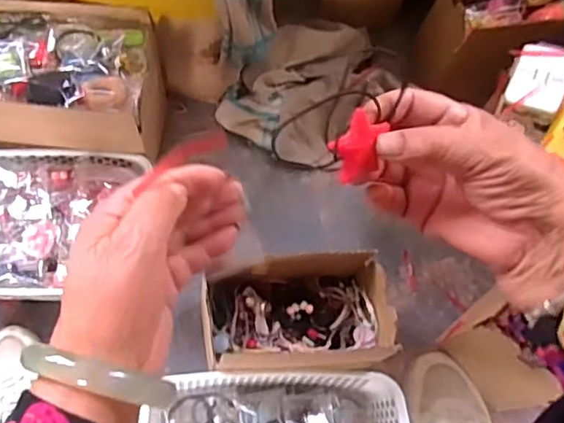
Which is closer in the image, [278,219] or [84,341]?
[84,341]

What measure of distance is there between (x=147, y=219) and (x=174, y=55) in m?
0.58

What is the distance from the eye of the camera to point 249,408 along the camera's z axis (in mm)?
722

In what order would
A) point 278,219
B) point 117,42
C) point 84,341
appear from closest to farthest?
point 84,341
point 117,42
point 278,219

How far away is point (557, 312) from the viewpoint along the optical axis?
31.5 centimetres

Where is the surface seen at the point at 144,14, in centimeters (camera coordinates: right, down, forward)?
(-17.4, -24.7, 69.4)

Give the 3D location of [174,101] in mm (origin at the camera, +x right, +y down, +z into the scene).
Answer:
(-173, -177, 898)

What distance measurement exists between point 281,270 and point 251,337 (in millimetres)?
91

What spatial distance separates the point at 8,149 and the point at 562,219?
675 millimetres

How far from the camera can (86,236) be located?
26.7 centimetres

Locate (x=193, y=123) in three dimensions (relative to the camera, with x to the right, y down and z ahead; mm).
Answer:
(-146, -143, 920)

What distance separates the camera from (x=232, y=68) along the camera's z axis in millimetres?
789

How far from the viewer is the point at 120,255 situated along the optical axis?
0.25 m

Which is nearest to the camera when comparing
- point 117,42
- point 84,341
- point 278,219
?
point 84,341

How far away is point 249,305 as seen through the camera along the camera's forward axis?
71.2 centimetres

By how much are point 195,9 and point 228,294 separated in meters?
0.36

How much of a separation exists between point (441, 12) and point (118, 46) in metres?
0.47

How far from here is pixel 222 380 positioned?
720 millimetres

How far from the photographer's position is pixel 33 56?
2.162 ft

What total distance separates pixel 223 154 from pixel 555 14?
494mm

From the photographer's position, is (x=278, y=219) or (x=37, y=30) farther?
(x=278, y=219)

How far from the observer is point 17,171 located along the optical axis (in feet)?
2.41
